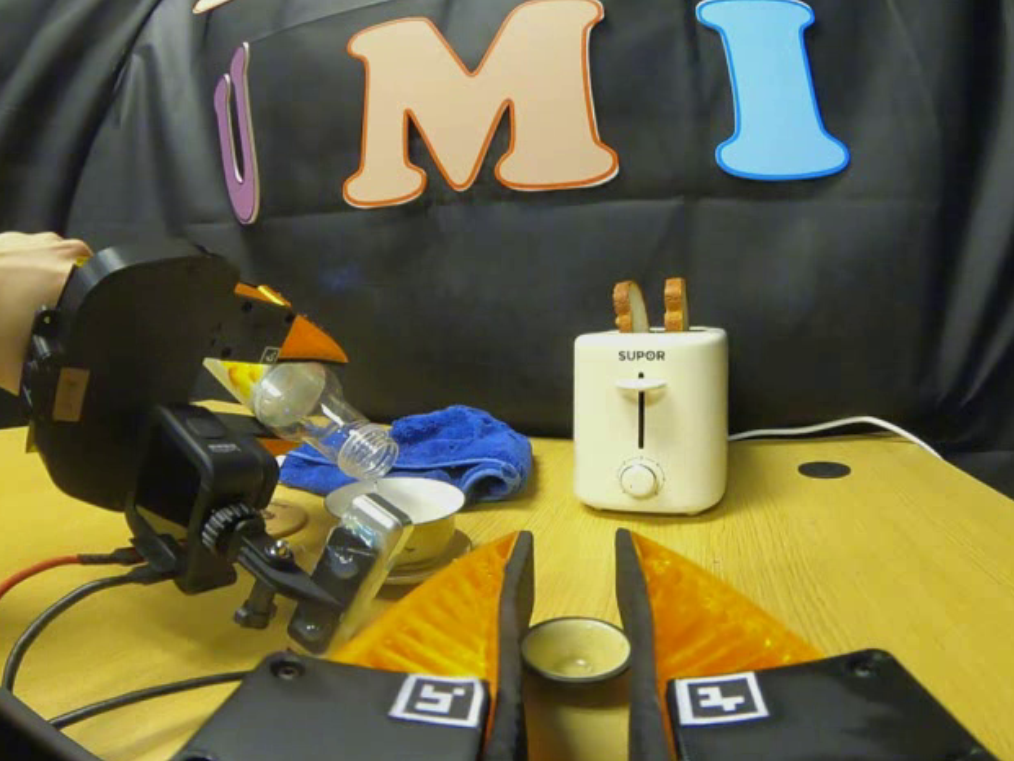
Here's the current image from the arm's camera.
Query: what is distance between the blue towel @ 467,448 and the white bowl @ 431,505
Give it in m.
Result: 0.178 m.
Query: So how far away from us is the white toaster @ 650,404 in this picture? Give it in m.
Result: 0.393 m.
